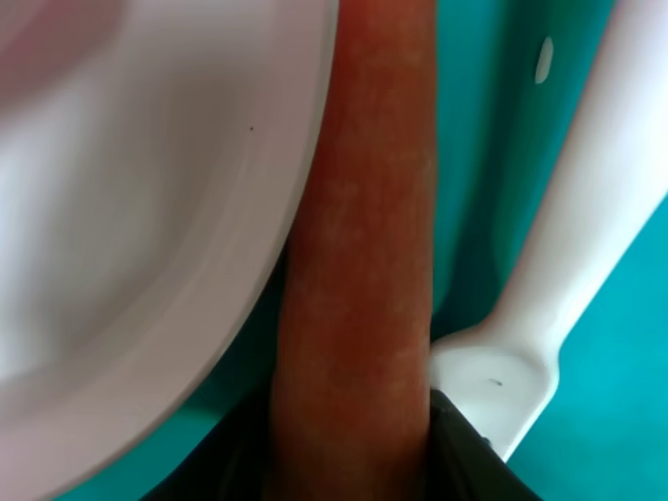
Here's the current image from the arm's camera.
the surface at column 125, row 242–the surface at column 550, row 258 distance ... 7.6 cm
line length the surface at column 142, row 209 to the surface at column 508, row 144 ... 6.6 cm
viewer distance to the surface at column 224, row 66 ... 7.3 cm
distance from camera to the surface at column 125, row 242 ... 8.1 cm
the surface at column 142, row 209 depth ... 8.0 cm
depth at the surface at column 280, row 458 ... 7.7 cm
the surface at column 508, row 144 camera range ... 8.2 cm
